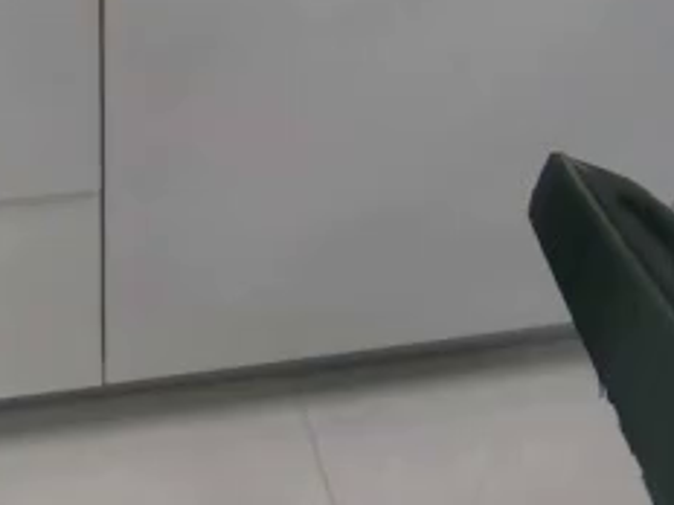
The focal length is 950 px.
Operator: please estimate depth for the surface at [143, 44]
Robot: ~44.9 cm
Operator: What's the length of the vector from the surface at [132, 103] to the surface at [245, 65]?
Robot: ~6.1 cm
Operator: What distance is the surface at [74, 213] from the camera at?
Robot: ~52.9 cm
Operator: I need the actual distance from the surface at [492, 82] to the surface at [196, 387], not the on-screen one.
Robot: ~41.3 cm
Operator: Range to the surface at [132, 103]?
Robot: ~47.6 cm
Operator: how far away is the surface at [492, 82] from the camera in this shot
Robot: ~55.0 cm
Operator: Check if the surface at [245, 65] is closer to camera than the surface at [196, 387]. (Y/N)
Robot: Y
